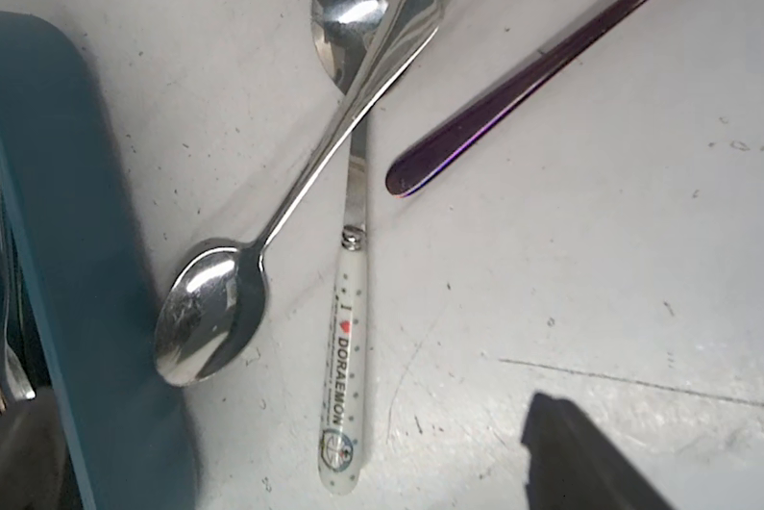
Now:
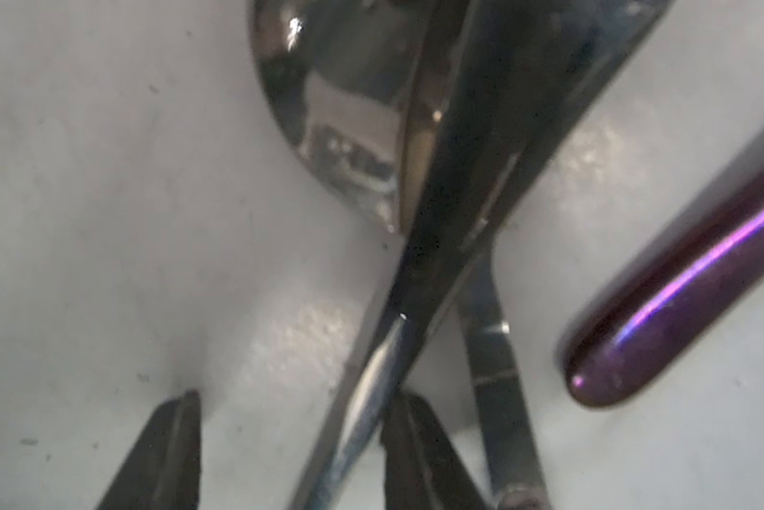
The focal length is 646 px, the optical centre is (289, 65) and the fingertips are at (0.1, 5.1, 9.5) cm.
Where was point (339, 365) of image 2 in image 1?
[309, 149]
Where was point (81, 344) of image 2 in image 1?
[221, 107]
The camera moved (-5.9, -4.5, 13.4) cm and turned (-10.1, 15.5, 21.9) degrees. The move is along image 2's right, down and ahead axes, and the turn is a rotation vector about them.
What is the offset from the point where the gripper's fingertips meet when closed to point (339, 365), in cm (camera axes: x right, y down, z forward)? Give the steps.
In image 1: (309, 149)
Lens distortion: small
Corrected for the turn = (309, 149) rotated by (10.1, -15.5, -21.9) degrees = (145, 57)
Parallax in y = 57 - 365 = -308 px
Pixels from centre = 57 - 65 = -8 px
Depth = (focal length * move down - pixels from centre * move ahead) / parallax = (646 * (-4.5) - (-8) * 13.4) / (-308) = (-2907 - (-107.2)) / (-308) = -2799.8 / (-308) = 9.1 cm
Right of the camera: about 0.7 cm
Down from the camera: about 3.9 cm
Offset = (right, down, depth) - fingertips = (0.7, 3.9, 9.1) - (0.1, 5.1, 9.5) = (0.6, -1.2, -0.4) cm
Between the fingers? maybe
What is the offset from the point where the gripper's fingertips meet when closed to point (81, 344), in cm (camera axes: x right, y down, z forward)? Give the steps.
In image 1: (221, 107)
Lens distortion: small
Corrected for the turn = (221, 107) rotated by (10.1, -15.5, -21.9) degrees = (39, 53)
Parallax in y = 53 - 344 = -291 px
Pixels from centre = 53 - 65 = -12 px
Depth = (focal length * move down - pixels from centre * move ahead) / parallax = (646 * (-4.5) - (-12) * 13.4) / (-291) = (-2907 - (-160.8)) / (-291) = -2746.2 / (-291) = 9.4 cm
Right of the camera: about -3.0 cm
Down from the camera: about 3.8 cm
Offset = (right, down, depth) - fingertips = (-3.0, 3.8, 9.4) - (0.1, 5.1, 9.5) = (-3.1, -1.3, -0.1) cm
Between the fingers? maybe
